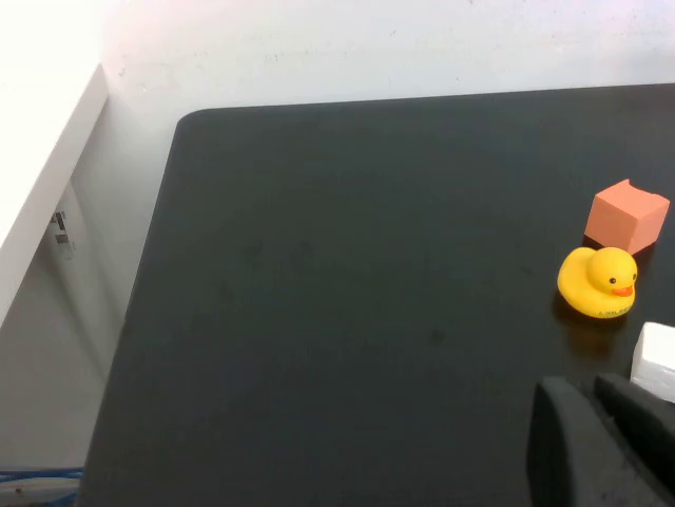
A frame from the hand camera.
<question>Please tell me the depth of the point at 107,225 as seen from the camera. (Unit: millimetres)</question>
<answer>780 mm</answer>
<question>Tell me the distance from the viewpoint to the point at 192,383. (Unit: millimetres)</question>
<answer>395 mm</answer>
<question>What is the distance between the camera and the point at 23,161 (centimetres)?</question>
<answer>52.2 cm</answer>
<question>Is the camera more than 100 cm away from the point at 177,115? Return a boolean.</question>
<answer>False</answer>
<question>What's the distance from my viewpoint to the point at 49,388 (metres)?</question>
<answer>0.918 m</answer>
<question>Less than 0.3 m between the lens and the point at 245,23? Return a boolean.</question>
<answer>False</answer>
